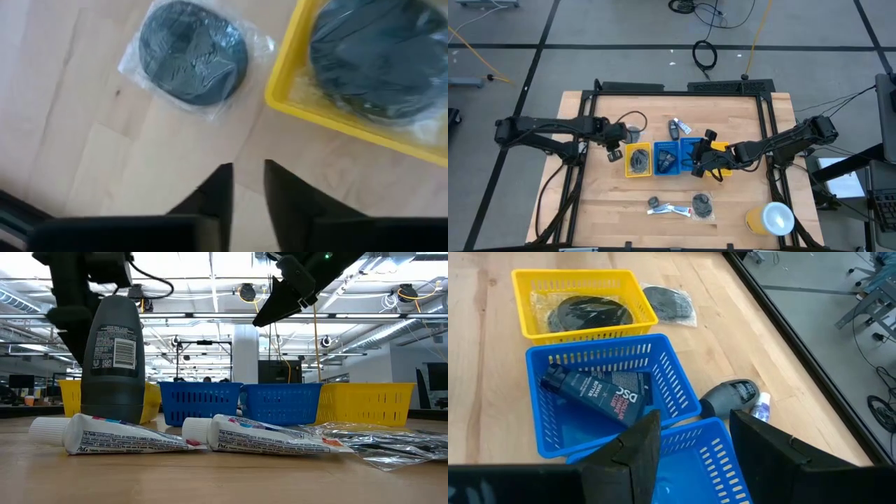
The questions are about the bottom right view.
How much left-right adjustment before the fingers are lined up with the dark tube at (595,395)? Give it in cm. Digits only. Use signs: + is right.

-8.6

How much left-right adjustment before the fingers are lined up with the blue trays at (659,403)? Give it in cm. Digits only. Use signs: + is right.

-2.9

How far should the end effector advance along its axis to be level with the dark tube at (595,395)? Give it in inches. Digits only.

4.2

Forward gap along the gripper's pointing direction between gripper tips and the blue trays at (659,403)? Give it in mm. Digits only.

164

